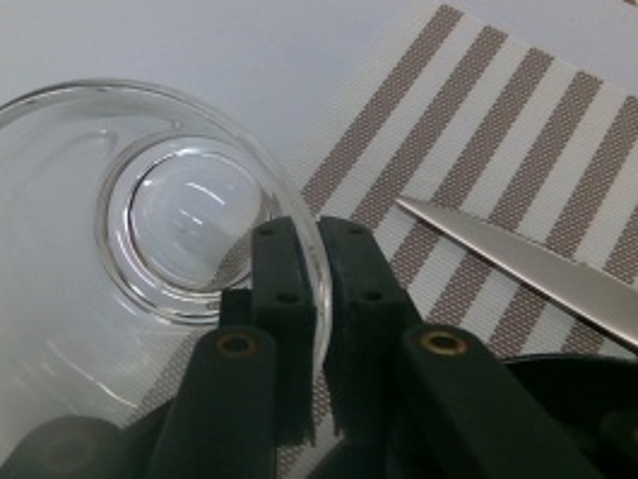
From this vantage point, how far off is the spot at [333, 56]? Round it. Reply in plain English.
Answer:
24 centimeters.
How far is the knife at [579, 290] away from the spot at [333, 56]? Round it. Reply in plain English.
Answer:
Around 14 centimeters.
Between the spot at [169, 25] and the spot at [581, 278], which is further from where the shot was taken? Reply in plain English.
Answer:
The more distant is the spot at [169, 25].
Check which of the knife at [579, 290] and the spot at [220, 3] is farther from the camera. Reply in plain English.
Answer:
The spot at [220, 3].
Tell me how far into the scene the spot at [297, 102] sits, measured from the camera. Round it. Reply in plain English.
Answer:
Looks like 23 centimeters.
Is the camera more than 60 centimeters away from the spot at [593, 150]? Write 1 for yes and 0 for no.
Answer:
0
i need the depth for the spot at [386, 160]
Round it. Reply in plain English.
Answer:
That's 23 centimeters.
